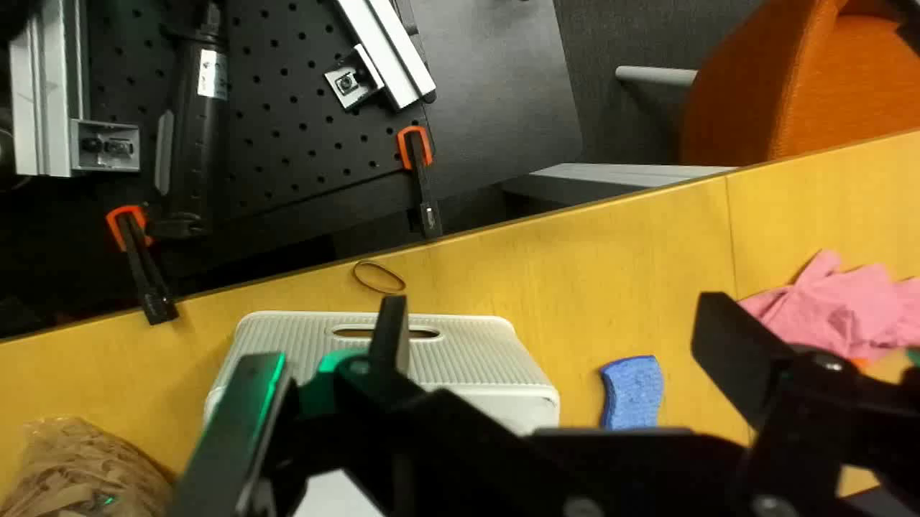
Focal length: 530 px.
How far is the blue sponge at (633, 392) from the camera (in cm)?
64.0
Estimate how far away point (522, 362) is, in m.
0.46
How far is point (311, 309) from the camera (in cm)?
53.2
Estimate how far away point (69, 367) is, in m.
0.50
